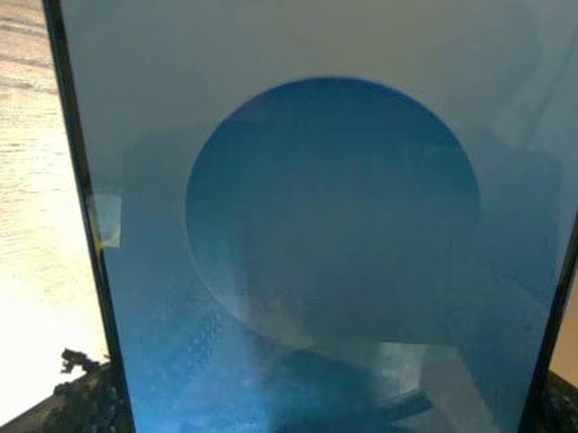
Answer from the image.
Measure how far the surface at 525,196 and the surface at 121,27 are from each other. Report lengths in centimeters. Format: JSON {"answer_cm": 6.1}
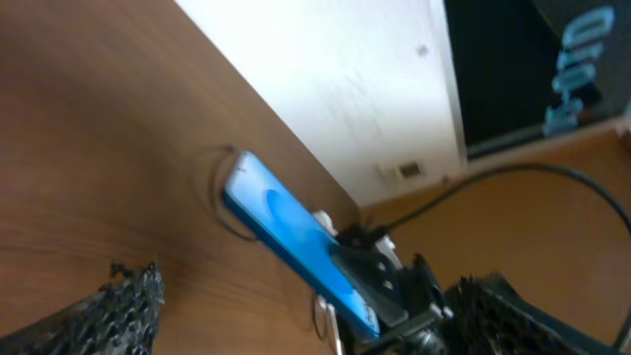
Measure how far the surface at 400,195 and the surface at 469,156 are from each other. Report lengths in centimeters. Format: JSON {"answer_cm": 25.8}
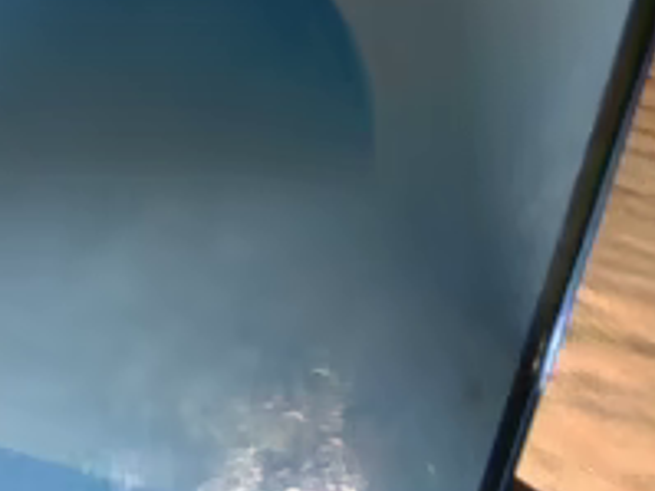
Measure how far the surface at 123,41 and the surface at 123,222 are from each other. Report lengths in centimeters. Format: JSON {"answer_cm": 1.3}
